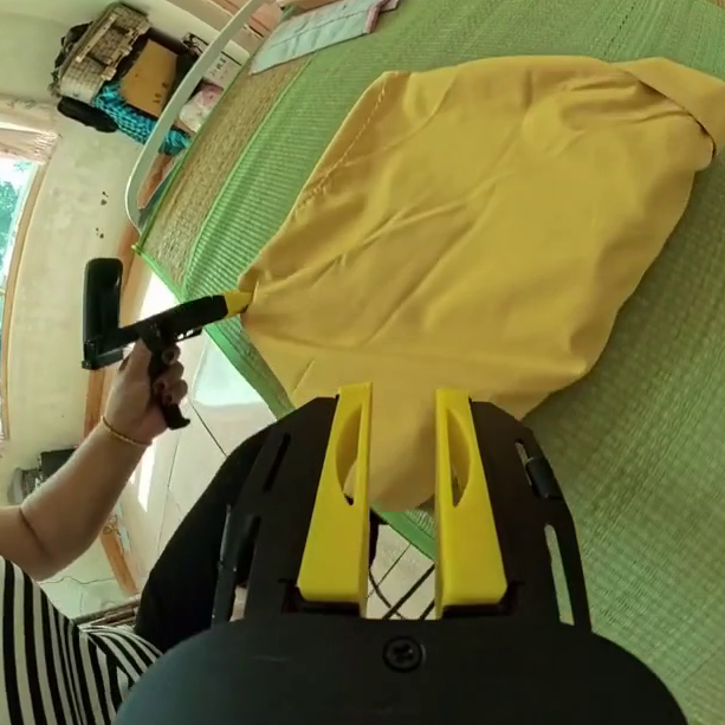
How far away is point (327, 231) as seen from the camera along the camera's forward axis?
0.943ft

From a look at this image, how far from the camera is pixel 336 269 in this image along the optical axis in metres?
0.266

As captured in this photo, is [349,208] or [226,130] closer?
[349,208]

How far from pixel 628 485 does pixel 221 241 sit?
1.617 ft

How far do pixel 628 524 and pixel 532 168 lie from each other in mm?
241

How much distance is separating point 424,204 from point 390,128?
10.8 centimetres

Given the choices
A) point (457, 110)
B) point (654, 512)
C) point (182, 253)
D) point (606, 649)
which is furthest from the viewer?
point (182, 253)

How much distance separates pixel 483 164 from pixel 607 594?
0.309 m

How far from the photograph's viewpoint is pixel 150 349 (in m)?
0.296

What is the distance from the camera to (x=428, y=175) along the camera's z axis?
0.787 feet

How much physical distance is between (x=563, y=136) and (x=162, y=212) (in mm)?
666

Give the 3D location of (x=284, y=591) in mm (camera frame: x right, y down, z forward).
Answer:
(-17, 45, 56)

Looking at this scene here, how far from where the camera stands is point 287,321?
0.288m

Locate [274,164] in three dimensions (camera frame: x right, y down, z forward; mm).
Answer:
(-115, -248, 379)

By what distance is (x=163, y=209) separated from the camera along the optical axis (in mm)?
561

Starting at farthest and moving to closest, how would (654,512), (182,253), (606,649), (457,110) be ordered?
(182,253) → (457,110) → (654,512) → (606,649)

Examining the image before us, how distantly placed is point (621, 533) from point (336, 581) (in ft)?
0.617

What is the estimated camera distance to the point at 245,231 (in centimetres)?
38.8

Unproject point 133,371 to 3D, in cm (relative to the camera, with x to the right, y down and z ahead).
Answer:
(-23.3, 0.4, 29.8)

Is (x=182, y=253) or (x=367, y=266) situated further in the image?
(x=182, y=253)

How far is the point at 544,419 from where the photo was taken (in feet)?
0.588

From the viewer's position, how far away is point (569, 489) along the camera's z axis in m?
0.166

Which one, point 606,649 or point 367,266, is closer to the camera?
point 606,649
